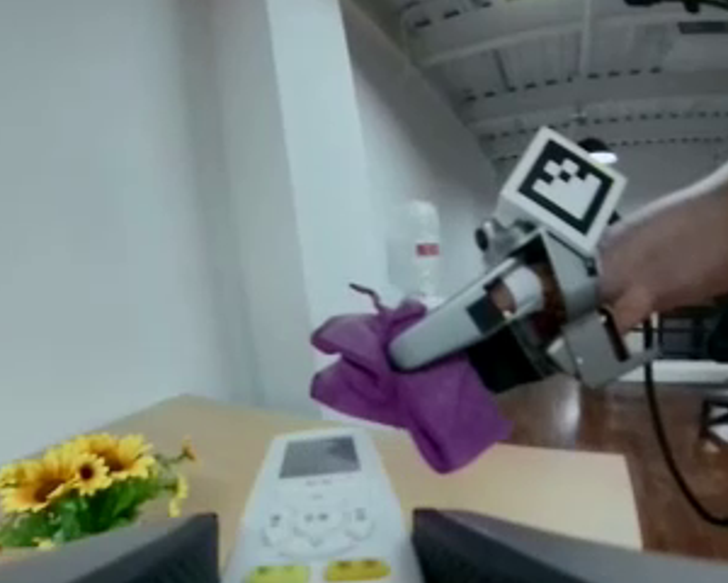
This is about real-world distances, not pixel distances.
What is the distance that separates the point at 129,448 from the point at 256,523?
27.5 cm

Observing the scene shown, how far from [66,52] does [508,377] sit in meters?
1.11

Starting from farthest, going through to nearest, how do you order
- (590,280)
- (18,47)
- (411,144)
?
1. (411,144)
2. (18,47)
3. (590,280)

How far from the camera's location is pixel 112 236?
74.6cm

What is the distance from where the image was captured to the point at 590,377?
0.739ft

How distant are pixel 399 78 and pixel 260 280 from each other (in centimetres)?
224.3

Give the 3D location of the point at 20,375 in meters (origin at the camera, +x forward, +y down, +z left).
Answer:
(0.527, 0.155, 0.690)

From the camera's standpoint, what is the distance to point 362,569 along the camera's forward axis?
9.0 centimetres

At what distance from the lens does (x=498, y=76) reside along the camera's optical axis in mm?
3598

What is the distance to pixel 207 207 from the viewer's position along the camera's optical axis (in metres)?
1.01

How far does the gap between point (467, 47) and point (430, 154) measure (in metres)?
0.89

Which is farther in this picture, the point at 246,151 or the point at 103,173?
the point at 246,151

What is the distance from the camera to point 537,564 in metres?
0.07

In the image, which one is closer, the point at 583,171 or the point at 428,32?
the point at 583,171

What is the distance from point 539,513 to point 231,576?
15.88 inches

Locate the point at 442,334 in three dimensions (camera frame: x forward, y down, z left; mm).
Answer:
(232, 26, -50)

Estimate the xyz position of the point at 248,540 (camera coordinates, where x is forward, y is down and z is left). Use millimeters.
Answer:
(96, 79, 34)

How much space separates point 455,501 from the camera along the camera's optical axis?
40.2 cm

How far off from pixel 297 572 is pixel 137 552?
0.05 meters

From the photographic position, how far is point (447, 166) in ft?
10.85

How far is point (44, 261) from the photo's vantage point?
597 mm

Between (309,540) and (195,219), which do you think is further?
(195,219)

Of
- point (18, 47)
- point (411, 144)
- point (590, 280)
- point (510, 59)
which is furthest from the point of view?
point (510, 59)
